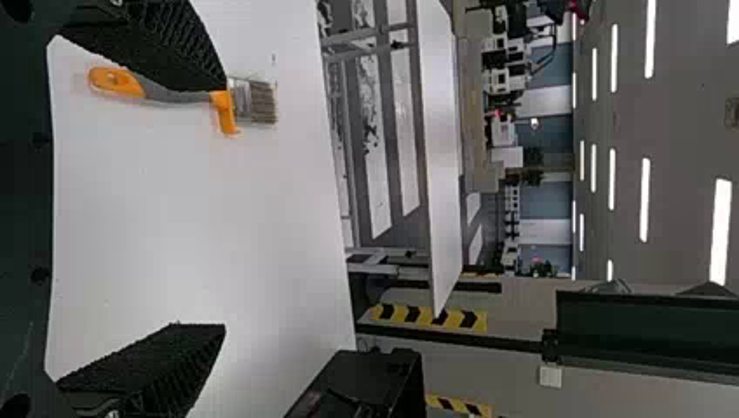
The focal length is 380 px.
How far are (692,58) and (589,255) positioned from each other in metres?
6.874

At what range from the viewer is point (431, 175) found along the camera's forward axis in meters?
1.332

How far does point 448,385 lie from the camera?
259.0 centimetres

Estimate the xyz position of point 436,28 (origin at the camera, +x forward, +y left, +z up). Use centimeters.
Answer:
(143.0, -25.4, 68.0)

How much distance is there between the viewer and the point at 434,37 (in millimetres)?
1410

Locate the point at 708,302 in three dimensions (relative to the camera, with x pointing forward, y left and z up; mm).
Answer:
(1423, -1286, -361)

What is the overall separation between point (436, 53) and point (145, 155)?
129.4 centimetres

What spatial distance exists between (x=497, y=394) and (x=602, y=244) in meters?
7.448

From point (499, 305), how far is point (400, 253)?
112.9 cm

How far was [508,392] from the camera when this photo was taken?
2.425 metres

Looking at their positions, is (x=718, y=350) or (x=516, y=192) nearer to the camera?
(x=718, y=350)

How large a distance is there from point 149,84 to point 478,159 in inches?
277.23

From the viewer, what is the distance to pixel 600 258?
8676 millimetres

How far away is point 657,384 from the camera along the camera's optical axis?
2.066 meters

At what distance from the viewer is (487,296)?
8.850ft

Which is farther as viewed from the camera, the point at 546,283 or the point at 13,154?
the point at 546,283

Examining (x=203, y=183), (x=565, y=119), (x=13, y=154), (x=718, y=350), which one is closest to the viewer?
(x=13, y=154)

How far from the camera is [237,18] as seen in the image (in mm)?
452

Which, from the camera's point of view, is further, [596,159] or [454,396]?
[596,159]

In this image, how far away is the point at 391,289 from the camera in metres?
2.784

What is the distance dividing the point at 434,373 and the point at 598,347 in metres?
1.356

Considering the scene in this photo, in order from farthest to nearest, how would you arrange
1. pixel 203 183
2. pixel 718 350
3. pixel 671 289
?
pixel 671 289
pixel 718 350
pixel 203 183

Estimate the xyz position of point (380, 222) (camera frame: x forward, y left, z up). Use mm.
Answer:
(2909, -86, -114)
